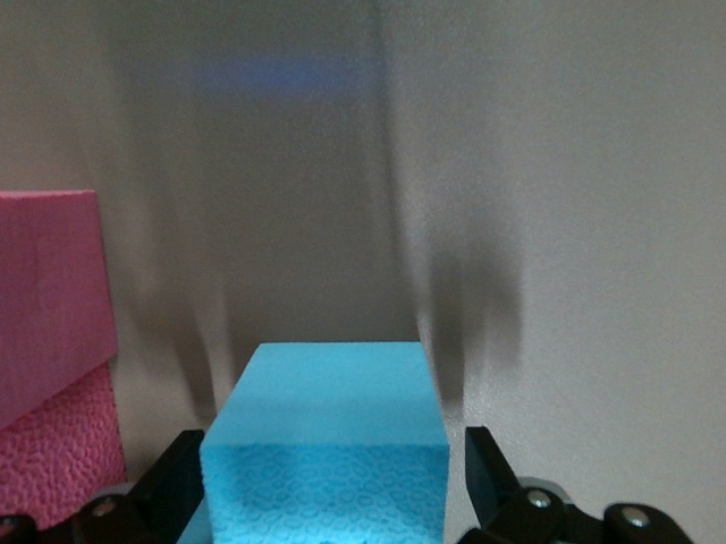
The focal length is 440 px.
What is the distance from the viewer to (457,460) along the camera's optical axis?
0.560 feet

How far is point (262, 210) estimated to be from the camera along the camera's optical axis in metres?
0.151

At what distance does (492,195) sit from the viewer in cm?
14.9

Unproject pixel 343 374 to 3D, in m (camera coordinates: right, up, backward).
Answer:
(-0.007, -0.031, -0.137)

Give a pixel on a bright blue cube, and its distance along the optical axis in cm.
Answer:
(329, 438), 10.6 cm

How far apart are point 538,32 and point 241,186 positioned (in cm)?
10.8

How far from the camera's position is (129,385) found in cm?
16.7

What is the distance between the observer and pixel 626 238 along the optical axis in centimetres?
15.1

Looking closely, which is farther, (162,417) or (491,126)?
(162,417)

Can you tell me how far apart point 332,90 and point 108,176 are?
3.24 inches

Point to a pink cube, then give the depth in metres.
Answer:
(51, 340), 0.129 metres

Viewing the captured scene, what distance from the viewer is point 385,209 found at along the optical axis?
0.150m

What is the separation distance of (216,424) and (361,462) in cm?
3.9

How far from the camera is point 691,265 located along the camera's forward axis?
15.2 cm

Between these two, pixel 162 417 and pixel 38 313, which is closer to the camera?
pixel 38 313

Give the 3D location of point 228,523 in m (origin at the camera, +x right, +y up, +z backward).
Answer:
(-0.034, -0.063, -0.109)

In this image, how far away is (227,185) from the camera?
150mm

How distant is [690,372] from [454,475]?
0.096 m
